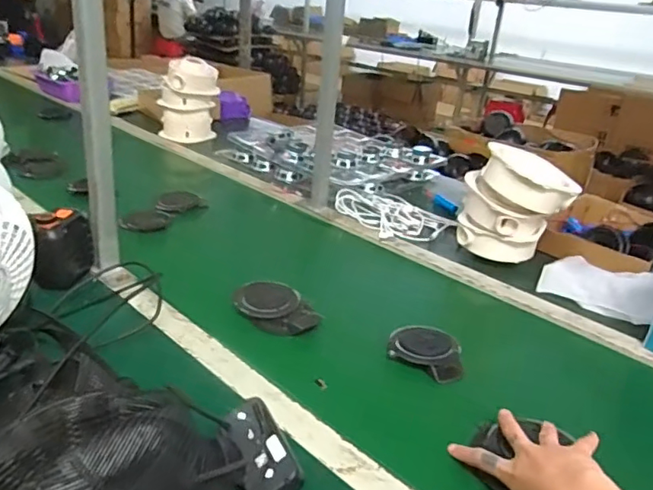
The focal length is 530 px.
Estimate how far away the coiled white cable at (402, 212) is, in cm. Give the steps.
Opposite edges: (335, 193), (437, 238)
Actual size ≈ 21.9 cm
Size in pixels = √((437 − 335)² + (238 − 193)²) = 111 px
Depth = focal length × actual size / size in pixels = 530 × 21.9 / 111 = 104.6 cm
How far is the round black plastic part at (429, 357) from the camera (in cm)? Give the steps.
Opposite edges: (389, 335), (463, 372)
Actual size ≈ 10.6 cm
Size in pixels = √((463 − 389)² + (372 − 335)²) = 83 px
Depth = focal length × actual size / size in pixels = 530 × 10.6 / 83 = 67.7 cm
